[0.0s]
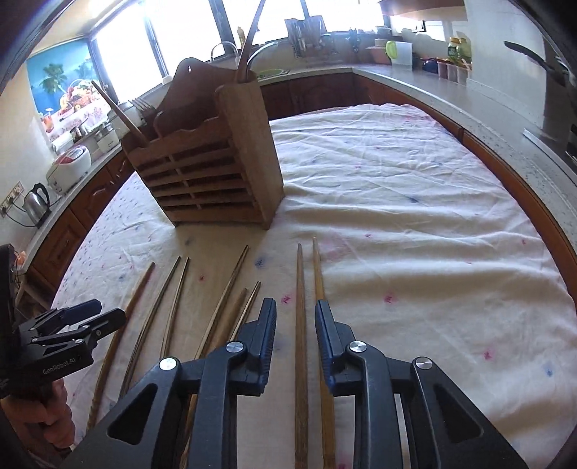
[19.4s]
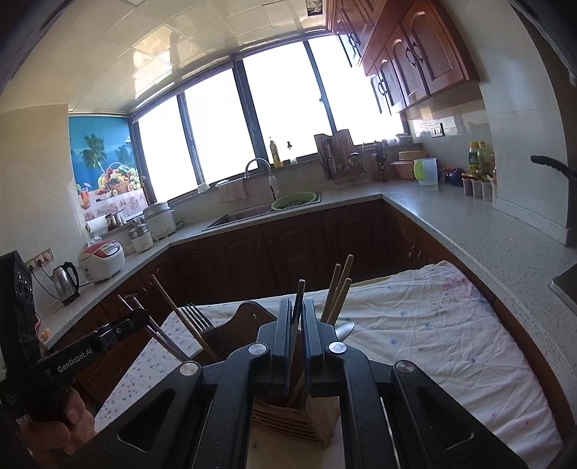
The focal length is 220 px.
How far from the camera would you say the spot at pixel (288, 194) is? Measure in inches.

62.3 inches

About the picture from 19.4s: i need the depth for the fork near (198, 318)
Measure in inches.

9.6 inches

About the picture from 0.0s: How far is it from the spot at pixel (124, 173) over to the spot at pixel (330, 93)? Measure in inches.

51.5 inches

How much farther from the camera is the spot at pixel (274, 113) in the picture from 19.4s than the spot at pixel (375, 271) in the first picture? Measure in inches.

59.4 inches

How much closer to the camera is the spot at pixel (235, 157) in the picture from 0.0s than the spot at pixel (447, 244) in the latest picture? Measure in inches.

12.3 inches

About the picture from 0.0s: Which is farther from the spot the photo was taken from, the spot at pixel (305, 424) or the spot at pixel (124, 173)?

The spot at pixel (124, 173)

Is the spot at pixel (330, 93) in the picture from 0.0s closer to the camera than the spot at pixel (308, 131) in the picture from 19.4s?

Yes

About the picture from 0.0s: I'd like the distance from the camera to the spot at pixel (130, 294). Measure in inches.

7.8 inches

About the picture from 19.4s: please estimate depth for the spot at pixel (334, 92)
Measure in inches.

60.5 inches

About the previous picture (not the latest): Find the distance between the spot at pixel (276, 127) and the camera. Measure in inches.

15.7 inches

